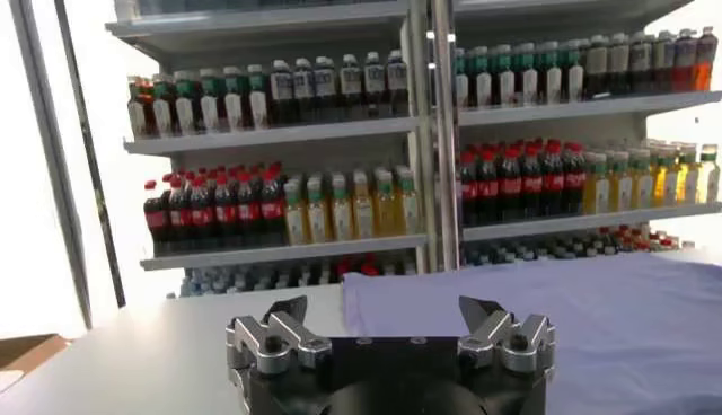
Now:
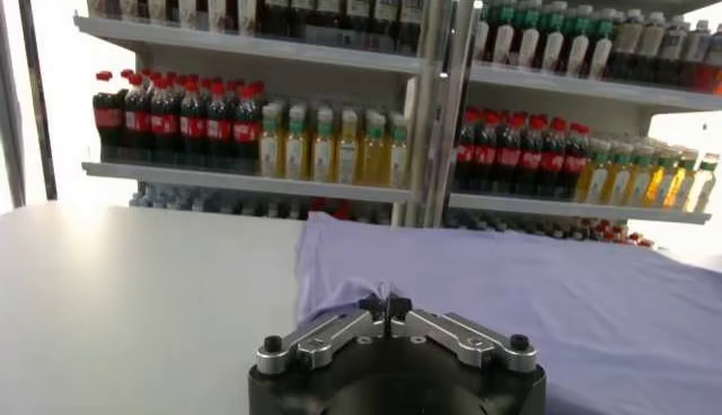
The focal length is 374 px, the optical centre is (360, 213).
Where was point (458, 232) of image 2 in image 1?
[467, 270]
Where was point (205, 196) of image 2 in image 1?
[245, 271]
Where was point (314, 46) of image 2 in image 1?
[319, 126]
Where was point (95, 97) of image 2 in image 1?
[145, 204]
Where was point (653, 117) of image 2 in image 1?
[647, 119]
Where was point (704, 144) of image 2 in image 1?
[701, 137]
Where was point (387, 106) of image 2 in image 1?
[393, 160]
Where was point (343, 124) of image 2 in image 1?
[355, 186]
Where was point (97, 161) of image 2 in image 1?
[151, 258]
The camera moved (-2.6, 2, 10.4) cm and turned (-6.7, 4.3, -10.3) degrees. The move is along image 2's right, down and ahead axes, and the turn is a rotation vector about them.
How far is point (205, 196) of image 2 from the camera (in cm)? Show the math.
In image 1: (245, 271)
Lens distortion: small
Corrected for the turn = (245, 271) rotated by (6.7, -4.3, 10.3) degrees = (210, 204)
Disparity in y = 204 - 196 = 8 px, too small to triangulate
Estimated depth ~ 123.0 cm
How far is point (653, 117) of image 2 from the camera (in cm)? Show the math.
In image 1: (647, 119)
Lens distortion: small
Corrected for the turn = (647, 119) rotated by (6.7, -4.3, 10.3) degrees = (627, 128)
Disparity in x = 627 - 653 = -26 px
Pixels from centre = 627 - 360 = 267 px
Depth = (focal length * move right - pixels from centre * move ahead) / disparity = (374 * (-2.6) - 267 * 10.4) / (-26) = (-972.4 - 2776.8) / (-26) = -3749.2 / (-26) = 144.2 cm
